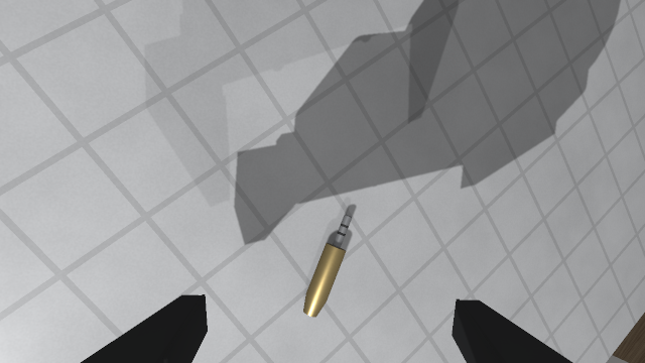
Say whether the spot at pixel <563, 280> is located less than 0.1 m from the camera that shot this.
no
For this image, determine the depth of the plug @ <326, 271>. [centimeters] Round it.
Roughly 14 cm from the viewpoint.
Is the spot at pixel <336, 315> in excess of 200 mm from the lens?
no
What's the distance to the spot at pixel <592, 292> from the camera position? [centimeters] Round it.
The spot at pixel <592, 292> sits about 21 cm away.
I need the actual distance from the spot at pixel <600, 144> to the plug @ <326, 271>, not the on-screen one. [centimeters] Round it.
That's roughly 19 cm.
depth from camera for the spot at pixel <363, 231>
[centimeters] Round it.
It's 15 cm away.
